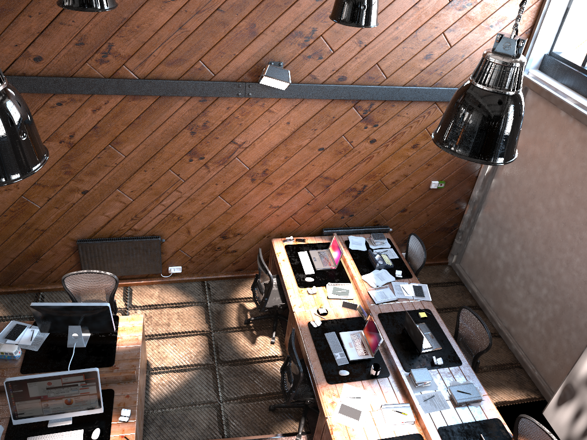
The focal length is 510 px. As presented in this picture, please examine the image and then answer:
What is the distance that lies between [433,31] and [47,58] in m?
4.15

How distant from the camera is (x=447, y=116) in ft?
8.44

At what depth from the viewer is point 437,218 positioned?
24.7 ft

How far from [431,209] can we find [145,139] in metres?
4.11

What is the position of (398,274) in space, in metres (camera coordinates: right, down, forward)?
(1.35, 0.70, 6.55)

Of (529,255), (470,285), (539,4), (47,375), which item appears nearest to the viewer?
(47,375)

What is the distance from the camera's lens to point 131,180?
6.05 meters

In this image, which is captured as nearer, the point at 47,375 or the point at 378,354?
the point at 47,375

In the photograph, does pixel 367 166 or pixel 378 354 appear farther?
pixel 367 166

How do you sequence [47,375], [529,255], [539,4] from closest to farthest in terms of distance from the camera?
[47,375] → [539,4] → [529,255]

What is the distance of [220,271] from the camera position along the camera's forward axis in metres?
7.21

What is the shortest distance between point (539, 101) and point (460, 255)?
2.64 metres

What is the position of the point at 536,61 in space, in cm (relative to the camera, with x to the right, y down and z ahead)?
(302, -197, 631)

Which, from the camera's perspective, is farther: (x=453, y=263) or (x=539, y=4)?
(x=453, y=263)

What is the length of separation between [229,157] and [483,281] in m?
4.07

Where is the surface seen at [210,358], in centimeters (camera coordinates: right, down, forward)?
(-100, 166, 608)

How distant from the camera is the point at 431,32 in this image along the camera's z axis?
5791 mm

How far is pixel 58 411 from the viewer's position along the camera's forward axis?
4.33 meters

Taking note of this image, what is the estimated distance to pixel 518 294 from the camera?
6.63 metres

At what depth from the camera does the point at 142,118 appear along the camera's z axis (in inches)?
222

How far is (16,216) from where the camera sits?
19.7 feet

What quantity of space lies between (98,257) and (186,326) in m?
1.44

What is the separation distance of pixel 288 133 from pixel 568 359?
4.18 m
